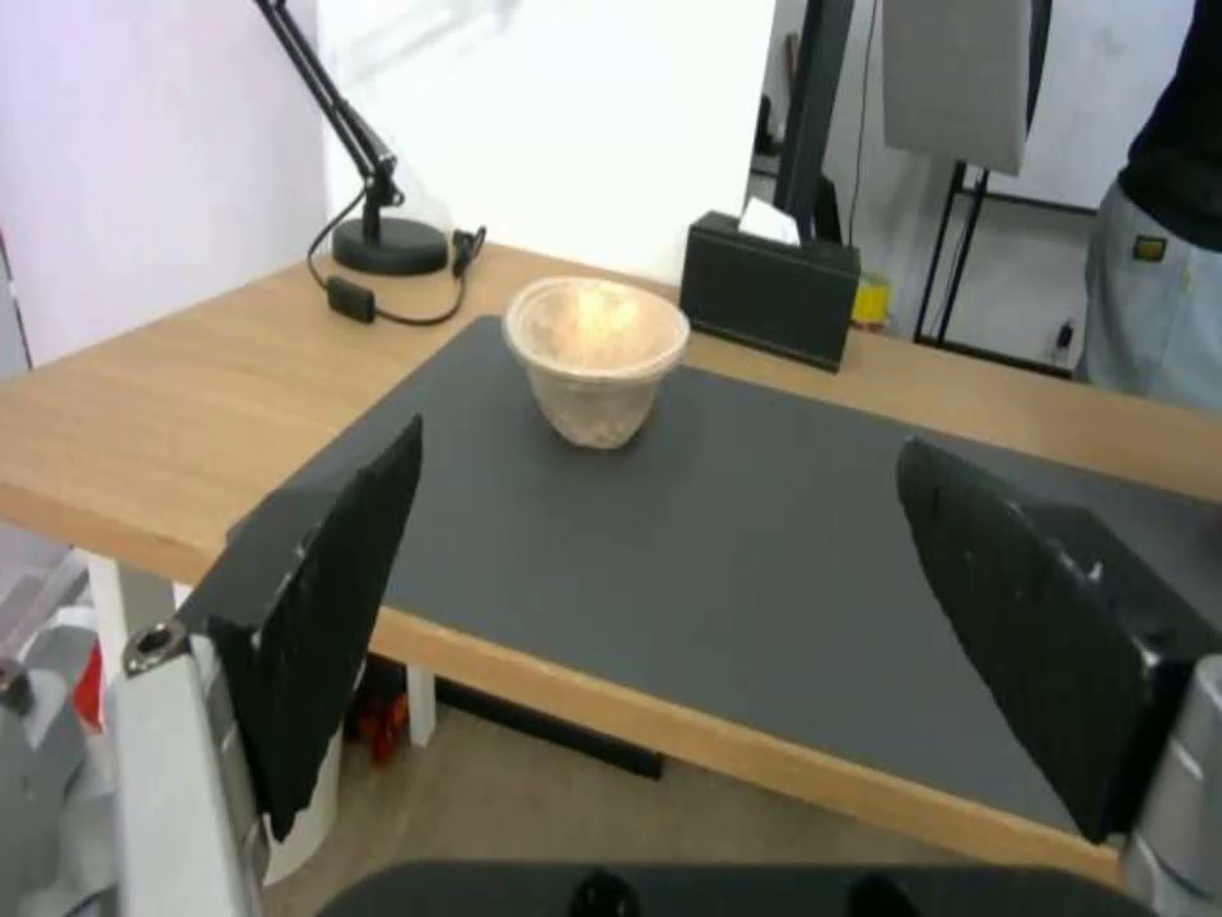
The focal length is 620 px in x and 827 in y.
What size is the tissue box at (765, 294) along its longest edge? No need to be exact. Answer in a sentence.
At full length, the tissue box at (765, 294) measures close to 19 cm.
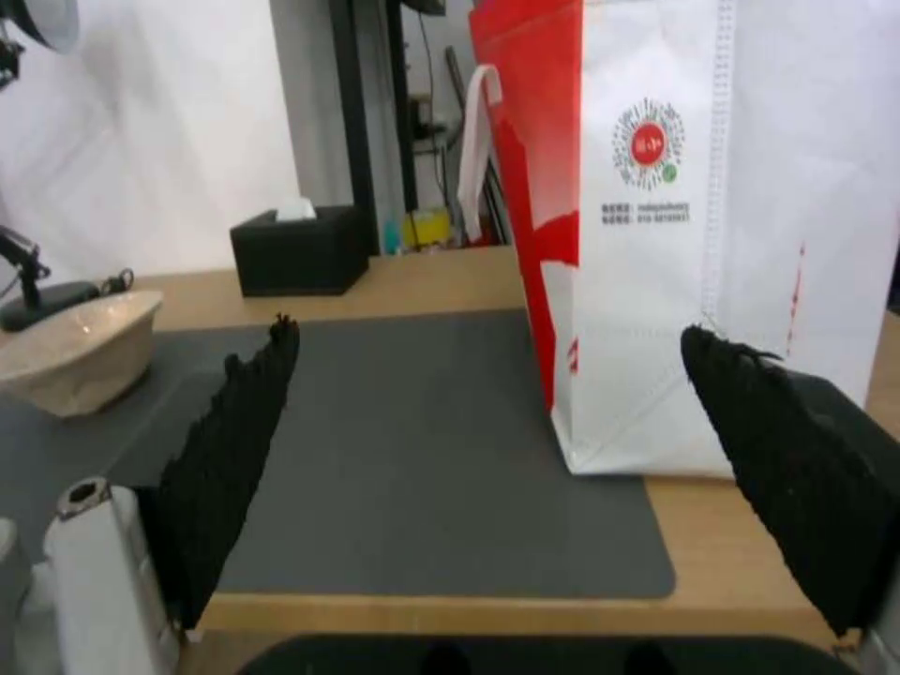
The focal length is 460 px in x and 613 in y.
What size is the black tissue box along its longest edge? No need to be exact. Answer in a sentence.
At full length, the black tissue box measures close to 23 cm.
